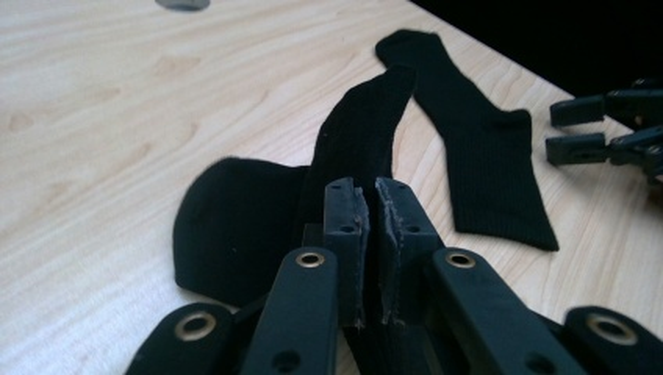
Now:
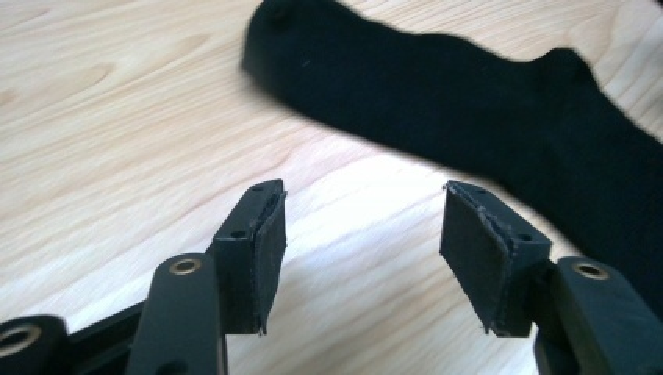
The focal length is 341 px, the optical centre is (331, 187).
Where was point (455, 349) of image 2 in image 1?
out of view
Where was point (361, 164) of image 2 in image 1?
hidden
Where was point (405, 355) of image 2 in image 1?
out of view
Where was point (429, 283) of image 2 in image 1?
out of view
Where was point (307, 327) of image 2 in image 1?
out of view
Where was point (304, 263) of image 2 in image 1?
out of view
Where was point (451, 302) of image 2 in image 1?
out of view
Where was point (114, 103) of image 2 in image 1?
out of view
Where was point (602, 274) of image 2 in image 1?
on the gripper
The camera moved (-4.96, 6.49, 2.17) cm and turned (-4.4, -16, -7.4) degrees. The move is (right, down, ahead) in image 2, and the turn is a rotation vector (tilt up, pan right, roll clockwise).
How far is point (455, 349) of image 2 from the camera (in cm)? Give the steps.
Match in image 1: out of view, so can't triangulate
Depth by eye: about 10.8 cm
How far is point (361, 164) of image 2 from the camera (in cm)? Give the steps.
Match in image 1: hidden, so can't triangulate
Depth by eye: about 14.3 cm
